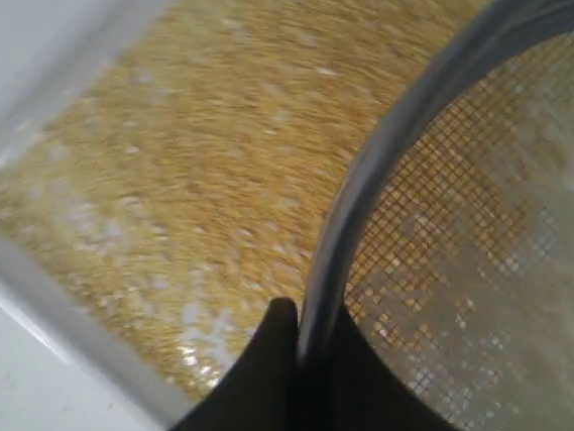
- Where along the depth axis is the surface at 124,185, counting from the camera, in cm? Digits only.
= 18.9
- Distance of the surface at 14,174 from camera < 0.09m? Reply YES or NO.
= NO
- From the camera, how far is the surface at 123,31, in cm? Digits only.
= 18.6
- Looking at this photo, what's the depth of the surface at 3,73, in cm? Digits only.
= 18.1
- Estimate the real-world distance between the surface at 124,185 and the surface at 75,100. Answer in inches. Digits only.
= 1.4
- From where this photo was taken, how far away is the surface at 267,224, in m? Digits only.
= 0.199
